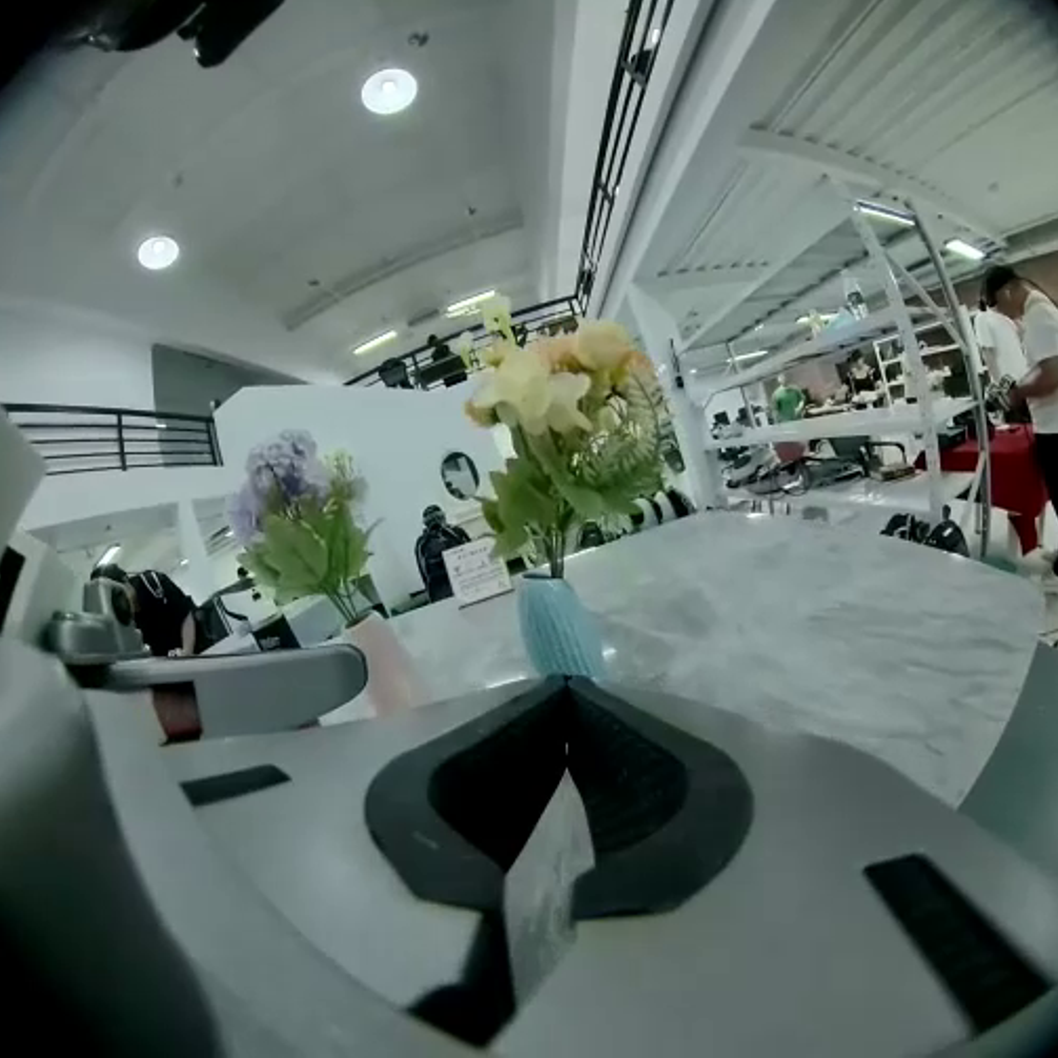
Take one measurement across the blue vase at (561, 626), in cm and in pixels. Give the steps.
Physical size ≈ 5.0 cm
Opposite edges: (523, 635), (589, 621)
Size in pixels = √((589 − 523)² + (635 − 621)²) = 67 px
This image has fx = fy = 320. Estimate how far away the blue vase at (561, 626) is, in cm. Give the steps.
Depth = focal length × physical size / size in pixels = 320 × 5.0 / 67 = 23.9 cm
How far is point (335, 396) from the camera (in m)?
3.142
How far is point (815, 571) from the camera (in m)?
0.309
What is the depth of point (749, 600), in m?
0.313
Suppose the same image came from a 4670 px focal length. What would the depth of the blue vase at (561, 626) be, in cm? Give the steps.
Depth = focal length × physical size / size in pixels = 4670 × 5.0 / 67 = 348.5 cm
